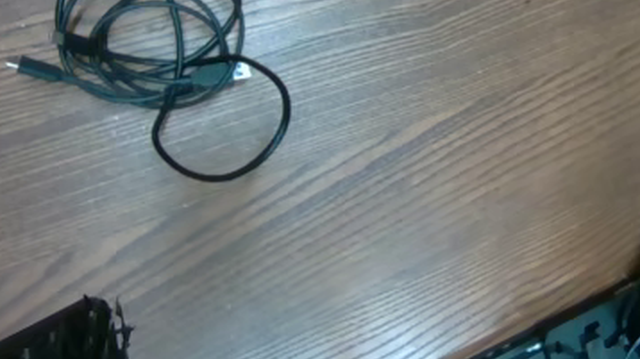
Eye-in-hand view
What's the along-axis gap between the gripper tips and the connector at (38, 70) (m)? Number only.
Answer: 0.304
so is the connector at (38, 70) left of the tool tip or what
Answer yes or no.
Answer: Yes.
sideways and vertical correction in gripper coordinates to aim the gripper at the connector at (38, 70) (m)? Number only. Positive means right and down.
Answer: -0.253, 0.068
